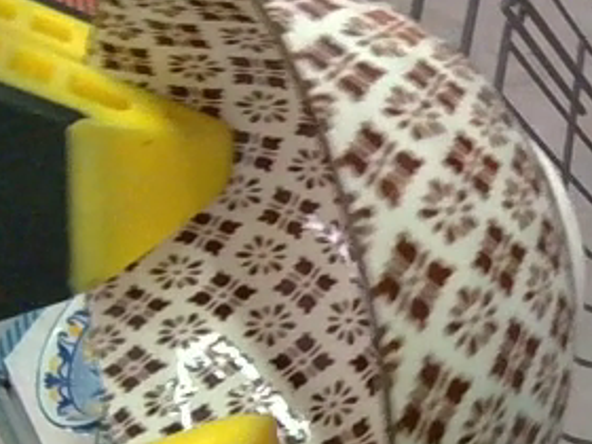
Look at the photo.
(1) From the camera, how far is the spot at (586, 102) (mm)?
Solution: Around 527 millimetres.
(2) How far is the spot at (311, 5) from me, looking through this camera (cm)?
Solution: Roughly 11 centimetres from the viewpoint.
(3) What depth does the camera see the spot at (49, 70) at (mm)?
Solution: 157 millimetres.
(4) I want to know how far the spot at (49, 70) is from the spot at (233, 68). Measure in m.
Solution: About 0.03 metres apart.
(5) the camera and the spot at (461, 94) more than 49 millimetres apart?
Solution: Yep.
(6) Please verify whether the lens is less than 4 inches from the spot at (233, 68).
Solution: Nope.
